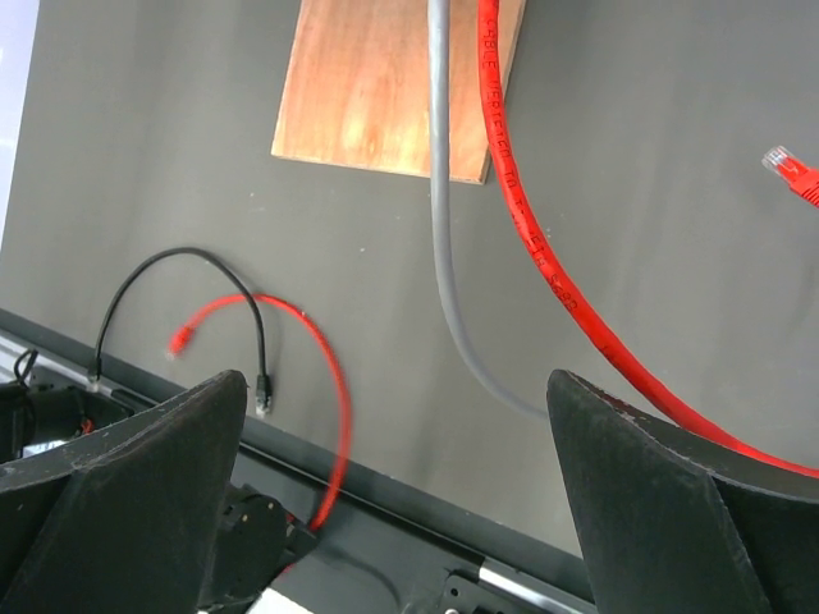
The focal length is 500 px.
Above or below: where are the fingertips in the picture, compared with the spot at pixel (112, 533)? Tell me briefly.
In the picture, the fingertips are above the spot at pixel (112, 533).
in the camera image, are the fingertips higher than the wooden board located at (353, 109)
No.
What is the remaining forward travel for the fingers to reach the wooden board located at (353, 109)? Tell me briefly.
Something like 0.361 m.
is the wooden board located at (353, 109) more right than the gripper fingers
no
